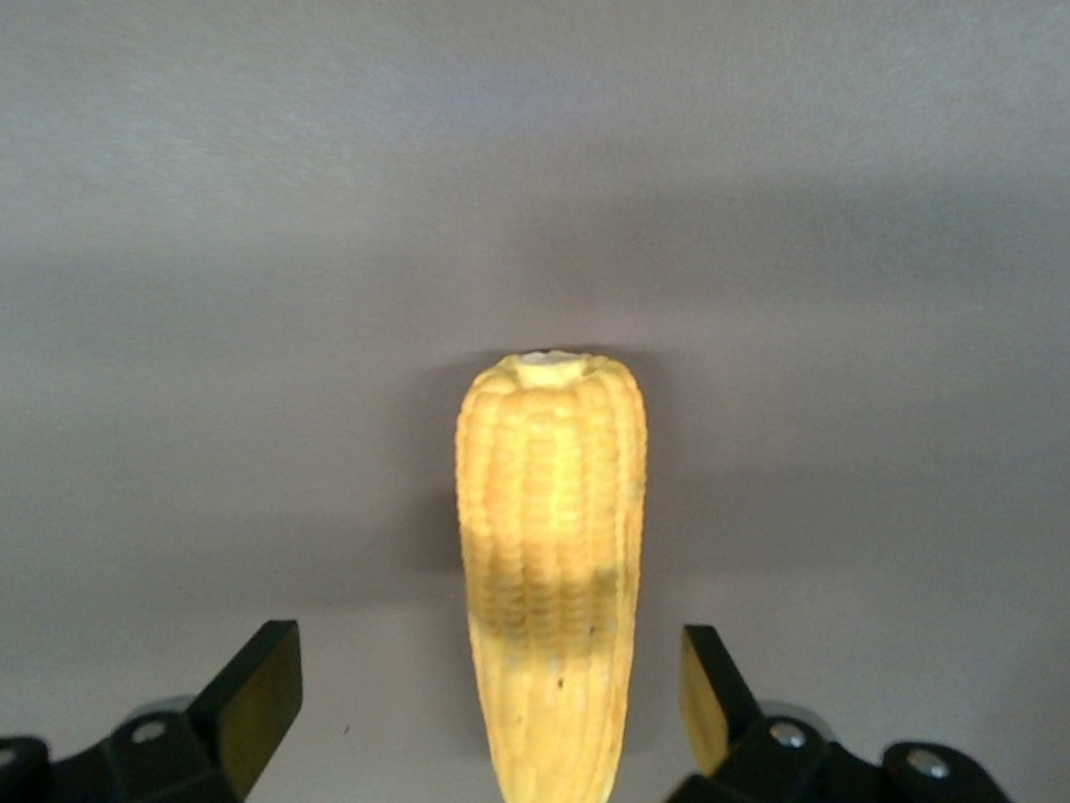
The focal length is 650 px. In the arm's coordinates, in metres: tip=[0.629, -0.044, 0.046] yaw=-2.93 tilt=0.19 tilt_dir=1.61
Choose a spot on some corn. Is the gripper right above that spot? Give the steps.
Corn: pixel (552, 536)
Spot straight below the gripper: (499, 620)
Error right in the image ≈ 0.014 m
Error up in the image ≈ 0.028 m
Image right, in the arm's axes = (cos(yaw), sin(yaw)) = (cos(-2.93), sin(-2.93)) = (-0.978, -0.210)
Image up, in the arm's axes = (-sin(yaw), cos(yaw)) = (0.210, -0.978)
Move = error right · image right + error up · image up = 0.014 · (-0.978, -0.210) + 0.028 · (0.210, -0.978) = (-0.008, -0.030) m
Goal = tip + move = (0.629, -0.044) + (-0.008, -0.030) = (0.621, -0.074) m
Length of the move = √((-0.008)² + (-0.030)²) = 0.031 m
Lined up (within 0.02 m)? 0.031 ≥ 0.02, so no
